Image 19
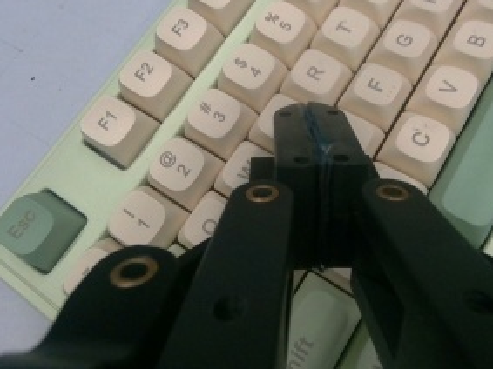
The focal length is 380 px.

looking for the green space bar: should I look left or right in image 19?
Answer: right
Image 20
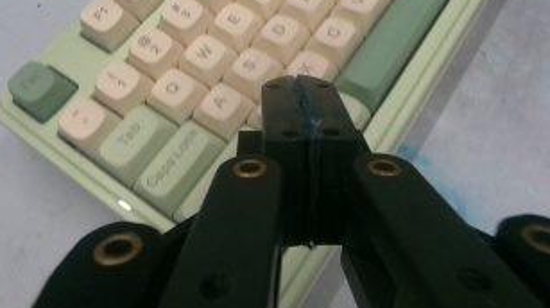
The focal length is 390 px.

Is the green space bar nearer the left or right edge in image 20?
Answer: right
